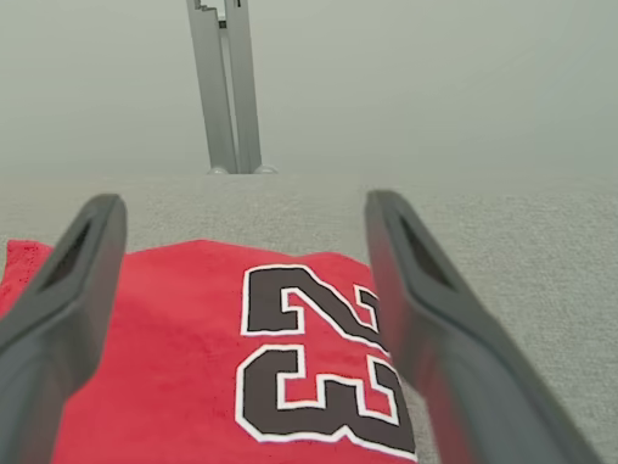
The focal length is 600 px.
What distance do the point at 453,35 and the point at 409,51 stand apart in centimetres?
5.5

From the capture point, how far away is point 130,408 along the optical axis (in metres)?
0.258

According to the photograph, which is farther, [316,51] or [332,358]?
[316,51]

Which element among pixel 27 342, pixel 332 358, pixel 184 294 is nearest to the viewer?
pixel 27 342

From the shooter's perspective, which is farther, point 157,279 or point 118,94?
point 118,94

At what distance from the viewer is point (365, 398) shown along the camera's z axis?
0.260 meters

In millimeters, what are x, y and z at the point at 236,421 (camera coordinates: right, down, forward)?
(-29, 76, 251)

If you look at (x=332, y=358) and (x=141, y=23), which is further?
(x=141, y=23)

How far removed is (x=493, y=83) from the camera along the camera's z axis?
780 millimetres

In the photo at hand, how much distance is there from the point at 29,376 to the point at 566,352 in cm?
30.5

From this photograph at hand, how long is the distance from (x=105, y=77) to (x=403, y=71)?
412 millimetres

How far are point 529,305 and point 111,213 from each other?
30.6cm

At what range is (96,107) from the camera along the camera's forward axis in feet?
2.771

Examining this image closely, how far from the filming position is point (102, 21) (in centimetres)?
77.7

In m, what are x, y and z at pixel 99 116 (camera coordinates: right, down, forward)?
(-0.308, -0.169, 0.852)

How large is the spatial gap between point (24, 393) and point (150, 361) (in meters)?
0.211

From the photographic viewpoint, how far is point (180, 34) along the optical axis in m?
0.779

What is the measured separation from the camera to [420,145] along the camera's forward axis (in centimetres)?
83.3

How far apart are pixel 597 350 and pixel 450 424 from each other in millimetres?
282

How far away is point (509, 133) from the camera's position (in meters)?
0.813

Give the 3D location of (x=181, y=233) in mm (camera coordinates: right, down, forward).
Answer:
(-92, 1, 439)

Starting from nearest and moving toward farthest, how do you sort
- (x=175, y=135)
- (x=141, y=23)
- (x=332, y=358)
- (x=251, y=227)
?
(x=332, y=358)
(x=251, y=227)
(x=141, y=23)
(x=175, y=135)

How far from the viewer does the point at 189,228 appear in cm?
44.6
